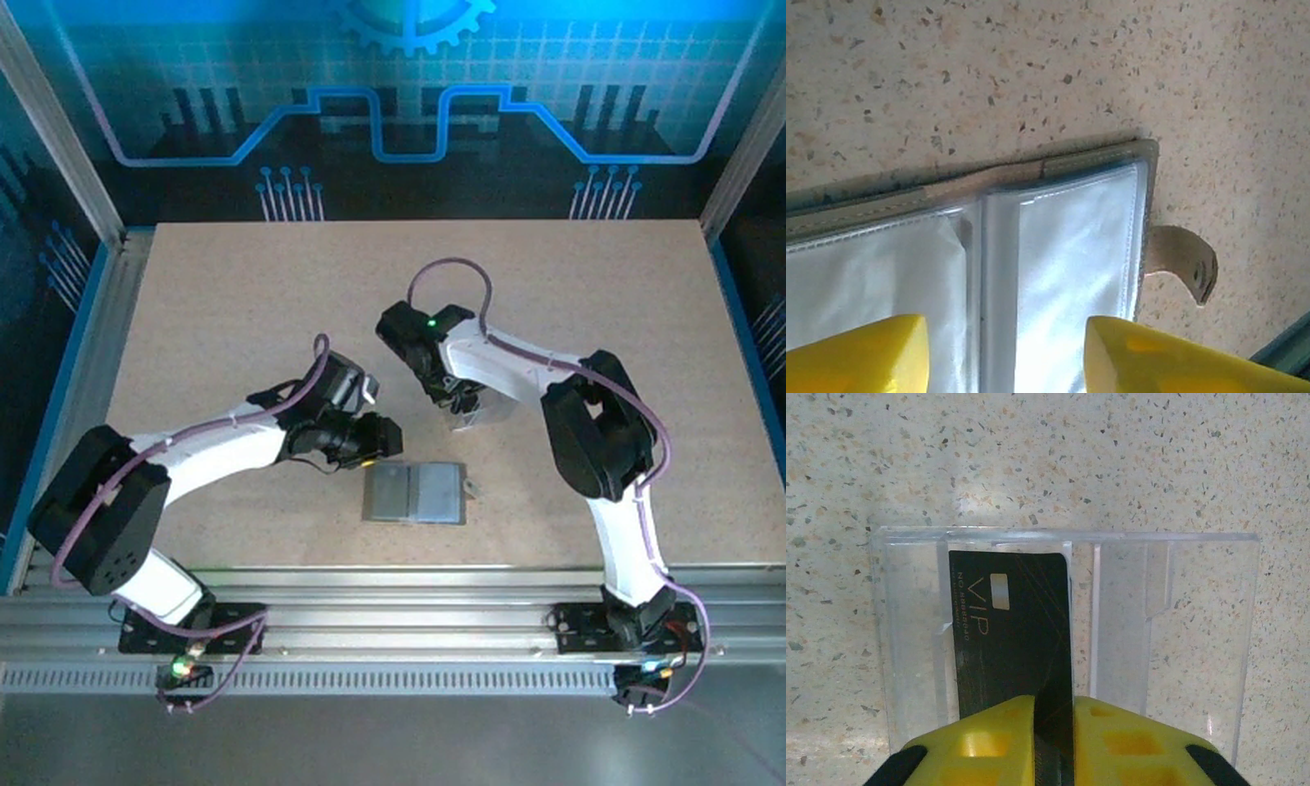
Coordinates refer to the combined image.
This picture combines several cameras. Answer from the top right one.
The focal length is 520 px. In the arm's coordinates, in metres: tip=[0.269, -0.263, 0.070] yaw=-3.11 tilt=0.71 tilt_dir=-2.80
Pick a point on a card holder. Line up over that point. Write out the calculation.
Card holder: pixel (1059, 272)
Going straight down, the gripper lands at: (882, 245)
Gap right in the image ~ 0.058 m
Gap up in the image ~ -0.024 m
Image right, in the arm's axes = (cos(yaw), sin(yaw)) = (cos(-3.11), sin(-3.11)) = (-1.000, -0.032)
Image up, in the arm's axes = (-sin(yaw), cos(yaw)) = (0.032, -1.000)
Move = gap right * image right + gap up * image up = 0.058 * (-1.000, -0.032) + (-0.024) * (0.032, -1.000) = (-0.059, 0.022) m
Target = tip + move = (0.269, -0.263) + (-0.059, 0.022) = (0.210, -0.241) m
Distance to move = sqrt((-0.059)**2 + 0.022**2) = 0.063 m
Lined up before the move (within 0.02 m)? 0.063 >= 0.02, so no
